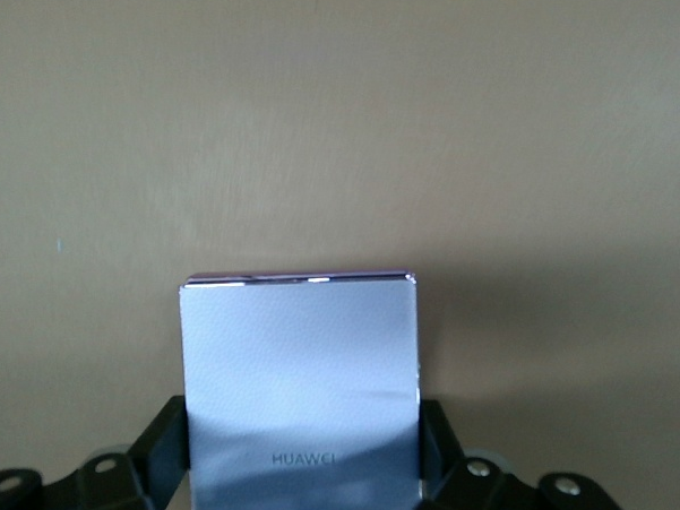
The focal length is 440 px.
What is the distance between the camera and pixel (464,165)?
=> 154 mm
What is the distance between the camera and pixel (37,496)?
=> 102 mm
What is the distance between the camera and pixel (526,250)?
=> 153 mm
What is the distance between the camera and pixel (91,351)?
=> 162 mm
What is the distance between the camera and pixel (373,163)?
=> 156 mm
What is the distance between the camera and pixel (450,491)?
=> 99 mm
